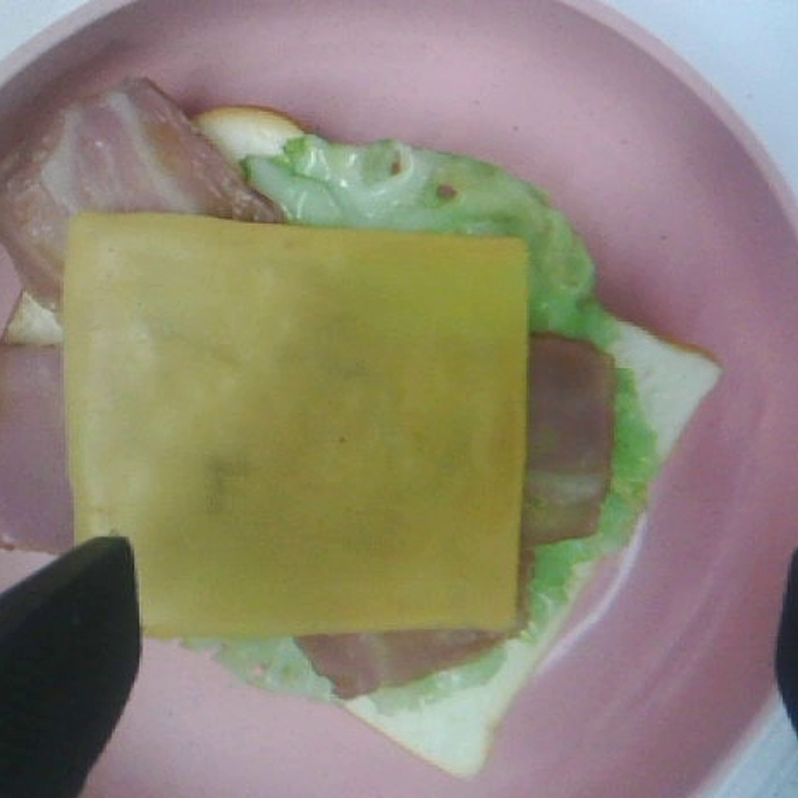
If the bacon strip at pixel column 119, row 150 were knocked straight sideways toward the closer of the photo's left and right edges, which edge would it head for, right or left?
left
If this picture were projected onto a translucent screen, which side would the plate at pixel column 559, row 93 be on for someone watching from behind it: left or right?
left
